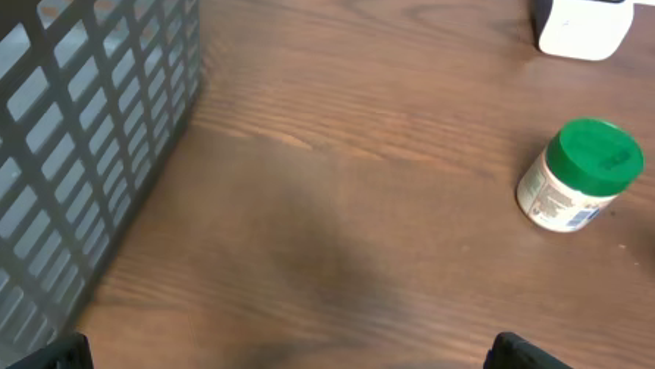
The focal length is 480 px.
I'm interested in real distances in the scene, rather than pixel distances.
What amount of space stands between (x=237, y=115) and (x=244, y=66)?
75mm

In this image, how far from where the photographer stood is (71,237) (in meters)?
0.278

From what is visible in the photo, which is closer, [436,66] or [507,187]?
[507,187]

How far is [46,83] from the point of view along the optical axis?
210 millimetres

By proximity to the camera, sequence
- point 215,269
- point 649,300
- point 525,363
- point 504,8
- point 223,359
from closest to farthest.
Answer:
point 525,363 → point 223,359 → point 215,269 → point 649,300 → point 504,8

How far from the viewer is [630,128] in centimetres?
53.2

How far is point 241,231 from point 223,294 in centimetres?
5.9

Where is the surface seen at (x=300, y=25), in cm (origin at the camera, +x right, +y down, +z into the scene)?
(-3.4, -19.3, 58.1)

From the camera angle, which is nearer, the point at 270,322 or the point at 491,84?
the point at 270,322

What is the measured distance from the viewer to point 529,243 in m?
0.436

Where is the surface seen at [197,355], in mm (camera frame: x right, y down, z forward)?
(-97, 127, 347)

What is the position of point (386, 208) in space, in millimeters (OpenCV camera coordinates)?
(53, 22, 441)

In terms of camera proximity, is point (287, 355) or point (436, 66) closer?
point (287, 355)

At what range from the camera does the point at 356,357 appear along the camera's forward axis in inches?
14.19

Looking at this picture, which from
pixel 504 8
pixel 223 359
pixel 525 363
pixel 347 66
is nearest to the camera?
pixel 525 363

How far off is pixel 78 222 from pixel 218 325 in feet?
0.445

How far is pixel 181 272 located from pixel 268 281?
0.072m

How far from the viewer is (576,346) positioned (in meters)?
0.386

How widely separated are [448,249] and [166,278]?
0.788ft

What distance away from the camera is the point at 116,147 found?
11.98 inches

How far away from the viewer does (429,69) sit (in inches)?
21.90

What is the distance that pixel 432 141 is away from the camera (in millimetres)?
493

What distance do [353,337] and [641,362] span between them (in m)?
0.222
